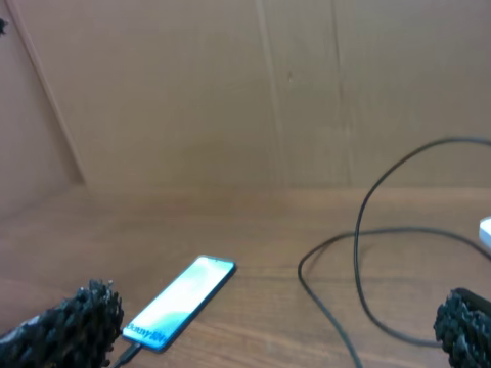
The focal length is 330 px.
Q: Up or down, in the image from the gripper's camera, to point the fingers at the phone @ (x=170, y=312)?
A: Down.
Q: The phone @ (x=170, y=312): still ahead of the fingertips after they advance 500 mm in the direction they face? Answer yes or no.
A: No.
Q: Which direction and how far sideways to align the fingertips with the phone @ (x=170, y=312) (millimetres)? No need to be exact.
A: Left 152 mm.
